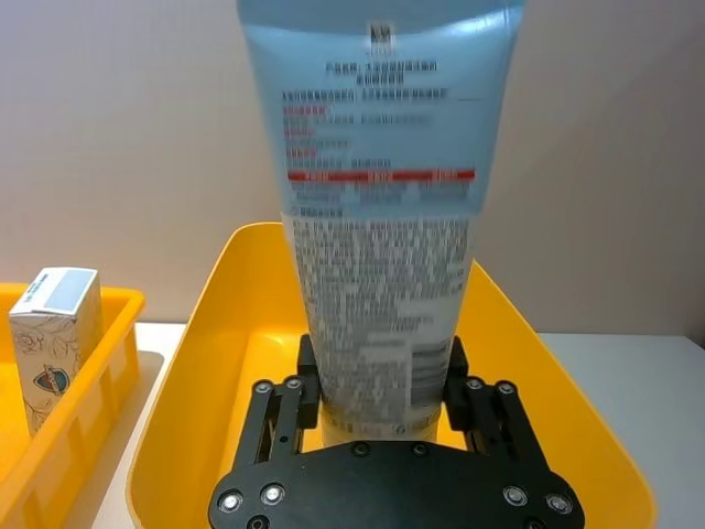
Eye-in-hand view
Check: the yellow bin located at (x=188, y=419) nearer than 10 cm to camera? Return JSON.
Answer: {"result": false}
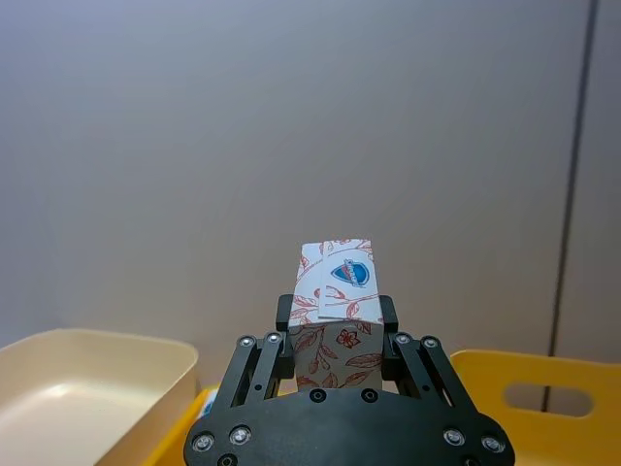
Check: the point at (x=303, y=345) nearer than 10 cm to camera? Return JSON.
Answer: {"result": false}
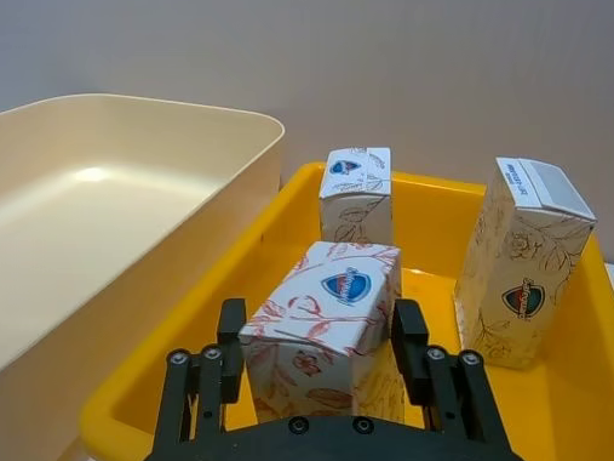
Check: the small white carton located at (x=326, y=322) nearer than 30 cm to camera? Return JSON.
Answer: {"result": true}
